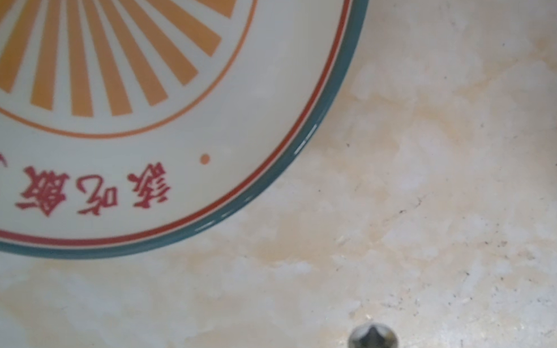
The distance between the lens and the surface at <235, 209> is 5.4 in.
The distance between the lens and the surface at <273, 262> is 6.4 in.
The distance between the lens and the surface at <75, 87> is 6.0 in.
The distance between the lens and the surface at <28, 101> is 6.1 in.
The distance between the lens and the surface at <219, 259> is 6.5 in.
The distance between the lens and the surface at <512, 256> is 5.8 in.
